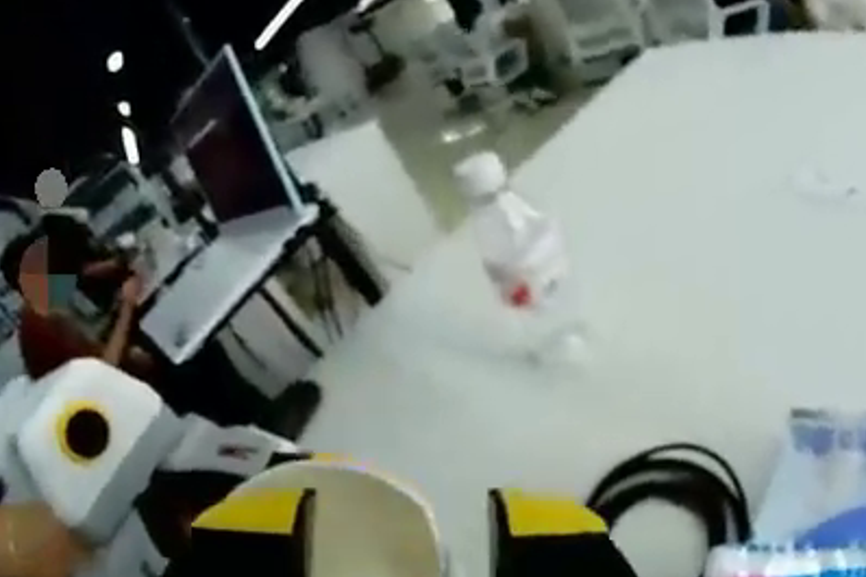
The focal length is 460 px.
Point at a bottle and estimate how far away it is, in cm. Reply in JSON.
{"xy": [518, 240], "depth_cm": 30.9}
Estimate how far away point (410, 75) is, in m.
5.30
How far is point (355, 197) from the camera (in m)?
1.98
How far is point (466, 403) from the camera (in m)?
0.39
